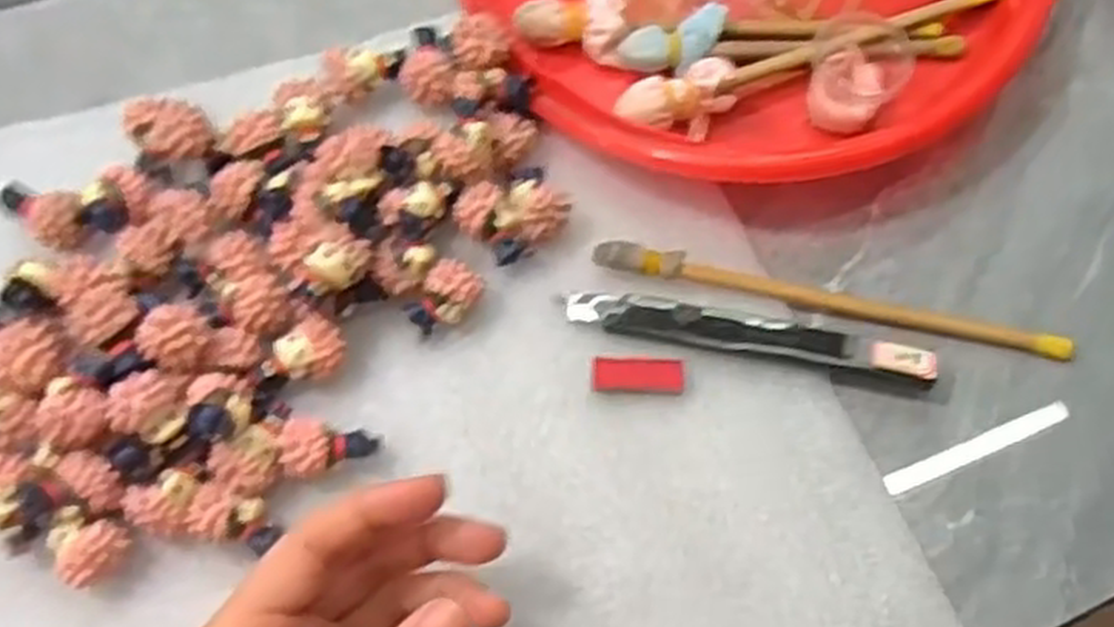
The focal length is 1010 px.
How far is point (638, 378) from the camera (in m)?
0.36
